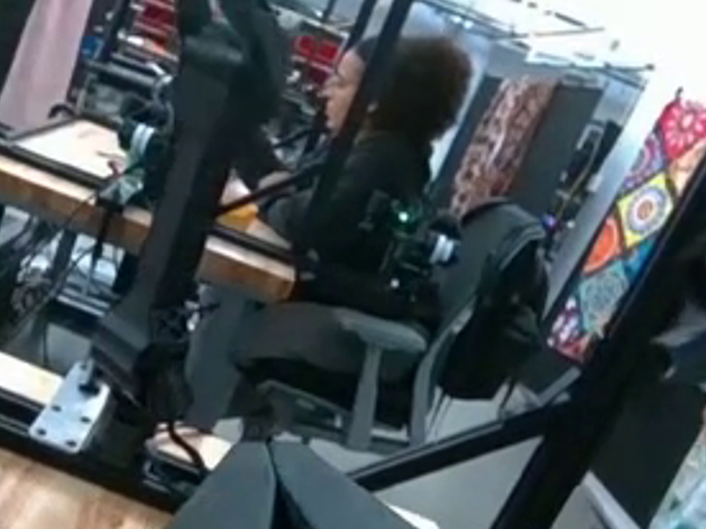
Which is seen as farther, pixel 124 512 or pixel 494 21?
pixel 494 21

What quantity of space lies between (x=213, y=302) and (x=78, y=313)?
1031mm

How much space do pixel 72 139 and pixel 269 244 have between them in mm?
795

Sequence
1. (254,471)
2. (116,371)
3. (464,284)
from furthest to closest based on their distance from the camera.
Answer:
(464,284) > (116,371) > (254,471)

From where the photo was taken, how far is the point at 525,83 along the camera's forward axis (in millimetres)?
5413

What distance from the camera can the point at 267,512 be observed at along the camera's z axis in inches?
3.15

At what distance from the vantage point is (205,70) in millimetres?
645

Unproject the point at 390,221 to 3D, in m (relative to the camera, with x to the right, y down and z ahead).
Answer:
(0.076, -0.096, 1.957)

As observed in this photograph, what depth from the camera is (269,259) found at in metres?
1.907

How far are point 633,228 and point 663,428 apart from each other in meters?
1.871

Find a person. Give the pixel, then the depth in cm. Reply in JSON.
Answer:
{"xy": [384, 164], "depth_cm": 192.4}

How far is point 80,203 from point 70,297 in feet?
3.532

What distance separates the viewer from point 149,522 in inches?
28.15

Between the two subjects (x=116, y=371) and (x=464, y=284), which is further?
(x=464, y=284)

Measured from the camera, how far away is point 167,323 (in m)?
0.709

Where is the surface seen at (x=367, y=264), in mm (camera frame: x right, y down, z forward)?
(25, 2, 1991)

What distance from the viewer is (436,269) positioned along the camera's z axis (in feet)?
6.334

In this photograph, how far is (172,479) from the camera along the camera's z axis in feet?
2.528
